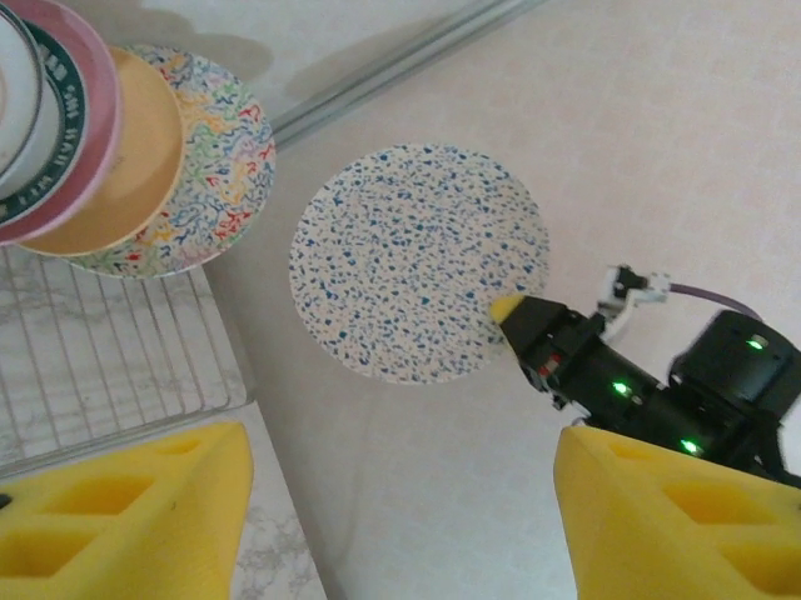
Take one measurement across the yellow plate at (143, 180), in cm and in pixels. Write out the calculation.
True span ≈ 17.4 cm
Edges: (80, 254), (162, 77)
Span in pixels = sqrt((162 - 80)^2 + (254 - 77)^2) = 195 px
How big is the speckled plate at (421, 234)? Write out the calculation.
True span ≈ 25.0 cm
Edges: (343, 363), (489, 158)
Span in pixels = sqrt((489 - 343)^2 + (363 - 158)^2) = 252 px
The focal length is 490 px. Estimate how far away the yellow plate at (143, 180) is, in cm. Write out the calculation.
Depth = focal length * true span / span in pixels = 490 * 17.4 / 195 = 43.7 cm
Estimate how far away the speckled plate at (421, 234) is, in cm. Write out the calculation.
Depth = focal length * true span / span in pixels = 490 * 25.0 / 252 = 48.6 cm
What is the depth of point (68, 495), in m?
0.07
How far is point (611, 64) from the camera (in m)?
0.65
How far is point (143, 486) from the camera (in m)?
0.07
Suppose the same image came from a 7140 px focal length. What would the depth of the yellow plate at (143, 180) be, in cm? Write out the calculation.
Depth = focal length * true span / span in pixels = 7140 * 17.4 / 195 = 637.1 cm
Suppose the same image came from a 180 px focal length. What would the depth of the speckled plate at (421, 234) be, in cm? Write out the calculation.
Depth = focal length * true span / span in pixels = 180 * 25.0 / 252 = 17.9 cm
